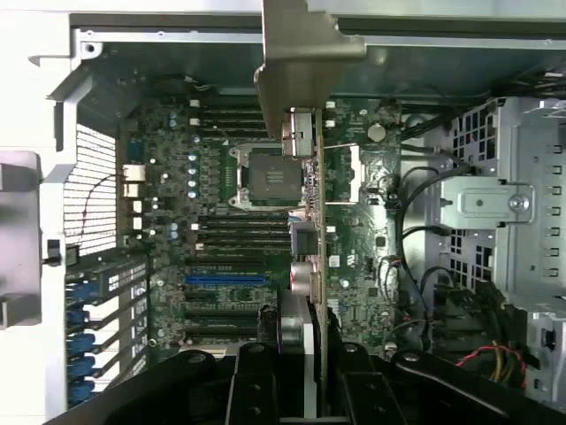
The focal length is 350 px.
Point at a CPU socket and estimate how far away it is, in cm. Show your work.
Position in the image: (266, 173)
Edges: (265, 210), (267, 143)
Span in the image = sqrt((267 - 265)^2 + (210 - 143)^2) = 67 px
Real span ≈ 7.4 cm
Depth = focal length * real span / span in the image = 350 * 7.4 / 67 = 38.7 cm
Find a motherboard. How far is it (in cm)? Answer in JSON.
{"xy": [213, 196], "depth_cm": 38.9}
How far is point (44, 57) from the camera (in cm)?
24.3
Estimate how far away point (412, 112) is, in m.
0.40
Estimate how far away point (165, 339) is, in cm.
39.8
